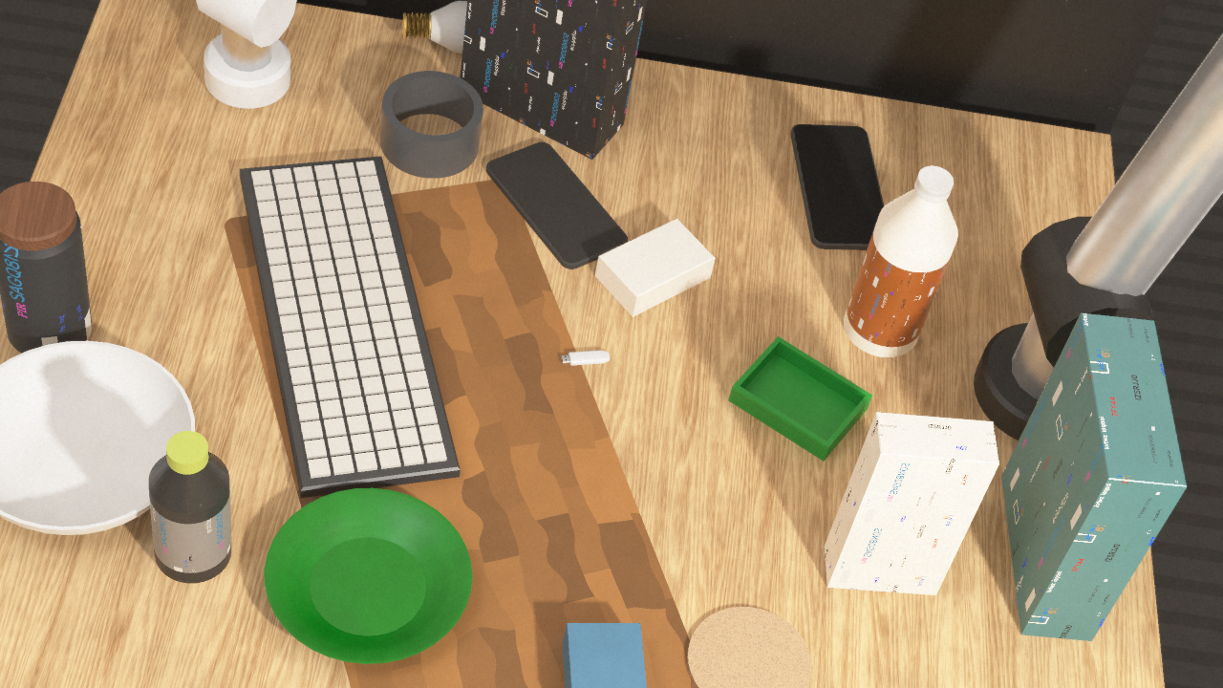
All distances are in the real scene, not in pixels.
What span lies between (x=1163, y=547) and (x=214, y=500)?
1.603 m

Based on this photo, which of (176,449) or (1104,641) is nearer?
(176,449)

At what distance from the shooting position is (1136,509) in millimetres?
1466

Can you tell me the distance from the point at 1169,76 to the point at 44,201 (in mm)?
2236

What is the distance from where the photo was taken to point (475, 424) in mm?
1667

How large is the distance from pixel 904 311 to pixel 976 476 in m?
0.267

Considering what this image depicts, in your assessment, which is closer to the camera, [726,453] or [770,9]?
[726,453]

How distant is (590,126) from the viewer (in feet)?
6.074

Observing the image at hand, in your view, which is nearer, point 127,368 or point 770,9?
point 127,368

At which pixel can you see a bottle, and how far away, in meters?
[903,268], 1.683 meters

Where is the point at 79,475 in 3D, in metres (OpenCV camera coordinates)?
(-0.422, 0.104, 1.580)

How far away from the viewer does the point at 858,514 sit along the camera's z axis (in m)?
1.529

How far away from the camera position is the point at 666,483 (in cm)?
165.4

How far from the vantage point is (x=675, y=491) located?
165.1 cm

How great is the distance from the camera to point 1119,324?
153.4cm

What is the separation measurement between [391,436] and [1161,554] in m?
1.408

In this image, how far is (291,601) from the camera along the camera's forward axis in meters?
1.522

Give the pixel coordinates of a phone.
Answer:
[556, 204]

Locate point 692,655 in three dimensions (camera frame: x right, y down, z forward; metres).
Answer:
(0.063, 0.243, 1.548)
